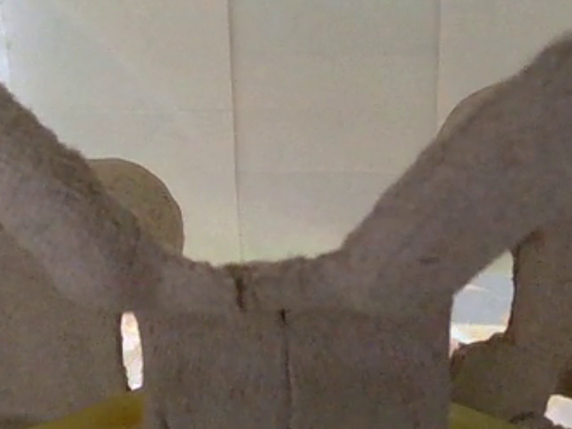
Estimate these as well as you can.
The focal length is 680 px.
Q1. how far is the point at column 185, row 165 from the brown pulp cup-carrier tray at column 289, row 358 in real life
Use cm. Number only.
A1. 18.3

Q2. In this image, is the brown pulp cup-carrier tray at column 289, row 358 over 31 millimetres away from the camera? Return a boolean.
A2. true

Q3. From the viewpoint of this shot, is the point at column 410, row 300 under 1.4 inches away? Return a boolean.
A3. false

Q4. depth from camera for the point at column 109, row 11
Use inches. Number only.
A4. 9.2

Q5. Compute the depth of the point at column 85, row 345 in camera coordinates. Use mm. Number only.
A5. 109

